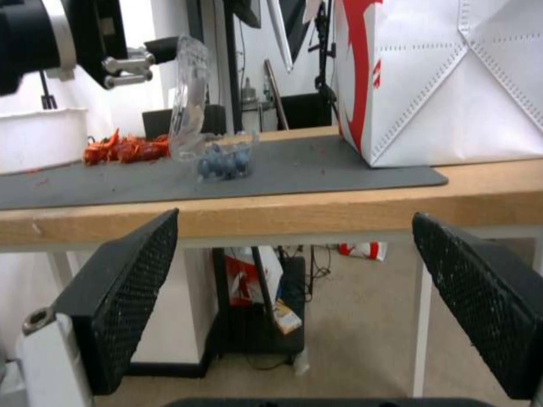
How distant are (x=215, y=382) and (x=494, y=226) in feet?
3.818

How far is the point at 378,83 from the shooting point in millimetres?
302

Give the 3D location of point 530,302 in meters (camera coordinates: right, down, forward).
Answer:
(0.064, 0.018, 0.069)

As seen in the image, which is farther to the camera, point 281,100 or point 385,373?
point 281,100

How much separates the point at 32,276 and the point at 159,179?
47.11 inches

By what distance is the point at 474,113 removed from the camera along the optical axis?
30.1cm

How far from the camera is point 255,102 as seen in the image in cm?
198.4

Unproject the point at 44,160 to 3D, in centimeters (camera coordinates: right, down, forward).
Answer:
(-48.9, -6.9, 60.2)

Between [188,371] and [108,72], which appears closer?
[108,72]

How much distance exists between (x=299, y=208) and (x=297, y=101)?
2646 mm

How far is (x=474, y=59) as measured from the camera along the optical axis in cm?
29.2

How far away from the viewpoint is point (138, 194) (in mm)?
334

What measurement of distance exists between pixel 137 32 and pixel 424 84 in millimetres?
903

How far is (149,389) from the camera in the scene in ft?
3.836

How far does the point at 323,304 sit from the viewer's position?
154.2 centimetres

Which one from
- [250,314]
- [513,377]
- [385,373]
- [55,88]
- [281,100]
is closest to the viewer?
[513,377]

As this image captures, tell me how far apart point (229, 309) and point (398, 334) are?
802 mm

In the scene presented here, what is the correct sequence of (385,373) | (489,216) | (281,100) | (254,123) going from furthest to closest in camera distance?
(281,100), (254,123), (385,373), (489,216)

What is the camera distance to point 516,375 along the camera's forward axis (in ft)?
0.235

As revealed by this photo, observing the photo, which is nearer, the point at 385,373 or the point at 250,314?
the point at 385,373

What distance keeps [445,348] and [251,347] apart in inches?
32.72

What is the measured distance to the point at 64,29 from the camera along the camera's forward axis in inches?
9.38

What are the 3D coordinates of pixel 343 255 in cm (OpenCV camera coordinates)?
(50.4, 27.7, 197.9)
